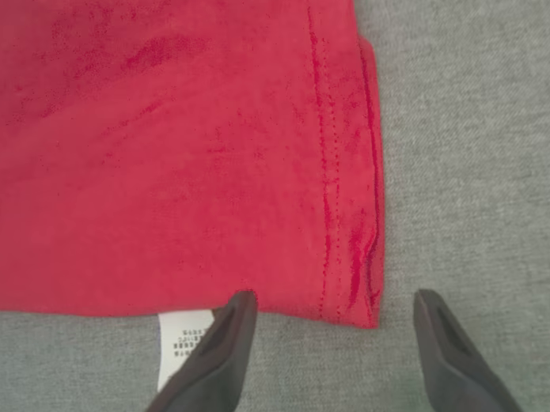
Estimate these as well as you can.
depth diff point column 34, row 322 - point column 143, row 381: 0.030 m
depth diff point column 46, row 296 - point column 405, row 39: 0.029 m
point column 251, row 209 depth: 0.135 m
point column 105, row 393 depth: 0.143 m
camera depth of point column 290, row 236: 0.126 m
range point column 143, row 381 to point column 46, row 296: 0.057 m
